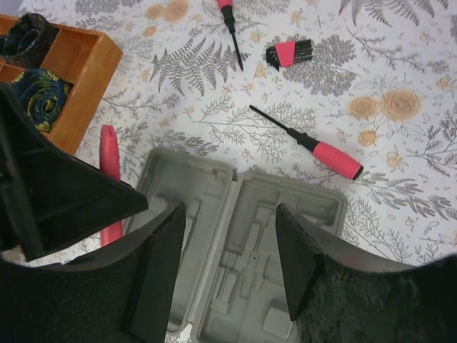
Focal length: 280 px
Is the grey case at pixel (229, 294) left or right of the gripper, and by how much?
=> 1 mm left
How far are you from the thin black screwdriver shaft at pixel (264, 114)? Measure from the fingertips.
=> 234 mm
How far is the fingertip position from the pink-handled screwdriver at pixel (337, 160)?
=> 198 mm
Along the approach direction, how far must the gripper still advance to reach the grey case?
=> 14 mm
